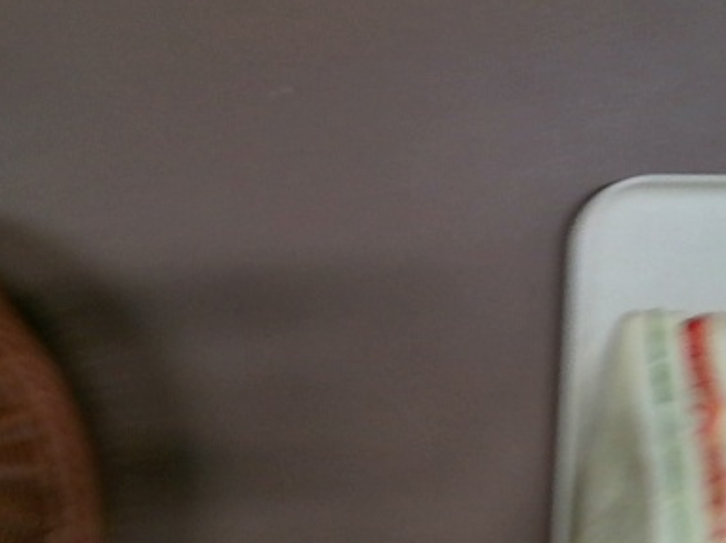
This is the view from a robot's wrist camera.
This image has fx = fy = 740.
Question: Distance of the point at (x=151, y=309) from the lens, in m? Leave out the unit.
Answer: 0.390

Question: Roughly how far is the sandwich located at (x=671, y=467) from the point at (x=143, y=437) in the actual scene, in m? Leave out the unit.
Answer: 0.278

Question: i need the depth for the point at (x=612, y=300)
I need it in m. Leave out the unit.
Answer: 0.370

